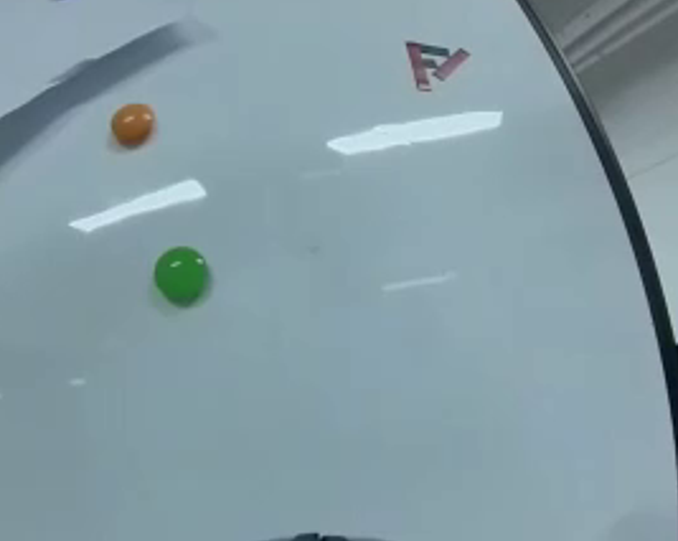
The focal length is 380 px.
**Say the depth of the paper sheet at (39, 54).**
26.5cm

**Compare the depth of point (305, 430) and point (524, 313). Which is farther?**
Point (524, 313)

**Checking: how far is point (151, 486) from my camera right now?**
16.9cm

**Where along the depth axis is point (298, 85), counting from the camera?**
28.3cm

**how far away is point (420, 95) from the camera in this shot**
29.8cm

